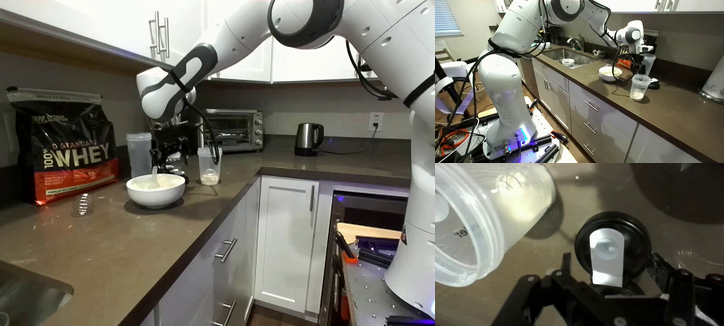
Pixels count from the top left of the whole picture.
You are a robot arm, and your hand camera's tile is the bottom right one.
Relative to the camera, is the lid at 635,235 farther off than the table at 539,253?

no

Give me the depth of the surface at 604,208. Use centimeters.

20.7 cm

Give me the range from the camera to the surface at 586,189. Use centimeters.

20.3 cm

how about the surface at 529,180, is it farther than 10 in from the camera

no

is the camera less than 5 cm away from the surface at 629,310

no

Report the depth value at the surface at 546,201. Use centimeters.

18.8 cm

